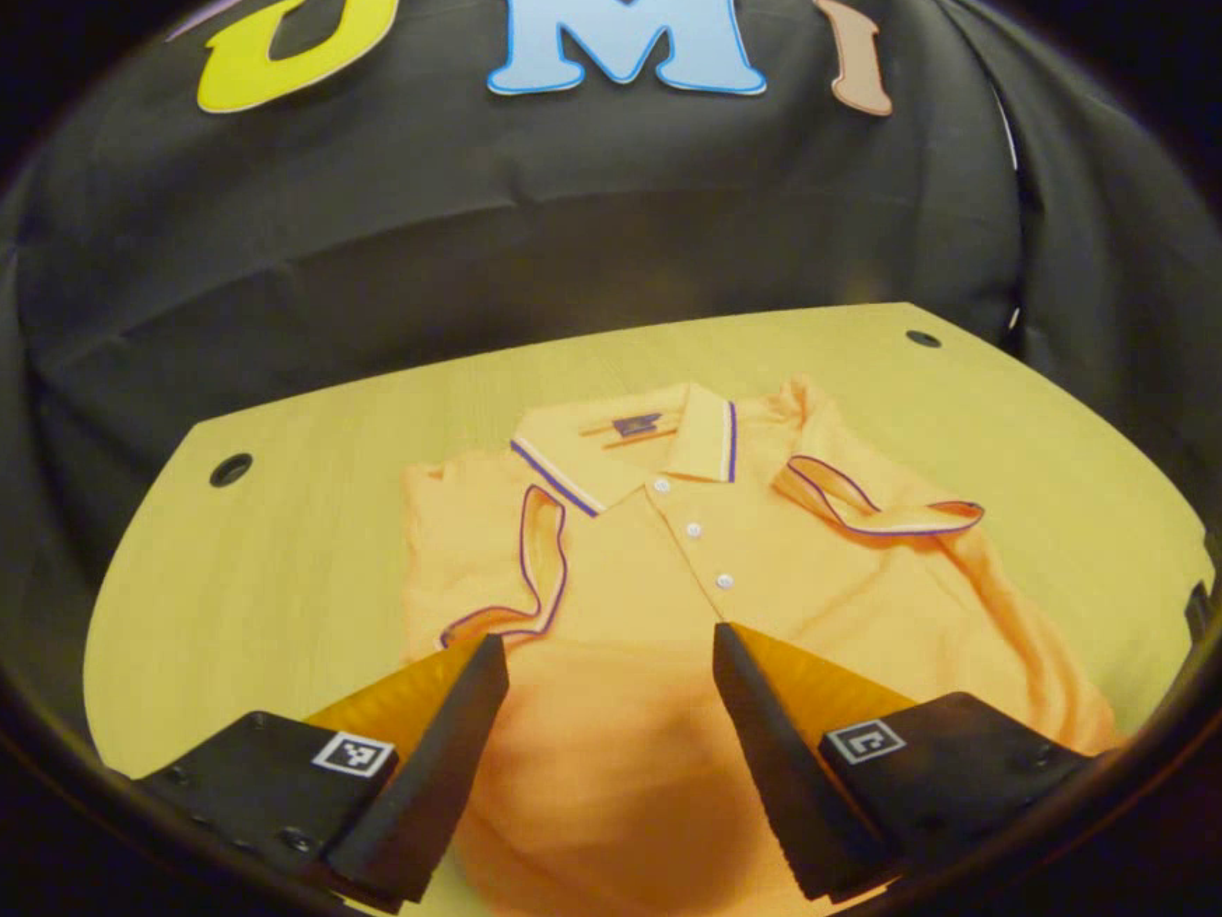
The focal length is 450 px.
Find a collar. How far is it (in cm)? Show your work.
Pixel: (591, 478)
Opposite edges: (534, 468), (736, 432)
Size in pixels = sqrt((736 - 534)^2 + (468 - 432)^2) = 205 px
Actual size ≈ 16.0 cm
Distance = focal length * actual size / size in pixels = 450 * 16.0 / 205 = 35.1 cm
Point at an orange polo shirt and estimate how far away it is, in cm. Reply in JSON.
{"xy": [678, 508], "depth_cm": 28.0}
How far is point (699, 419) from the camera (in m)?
0.342
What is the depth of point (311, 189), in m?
0.383
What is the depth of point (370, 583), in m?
0.252
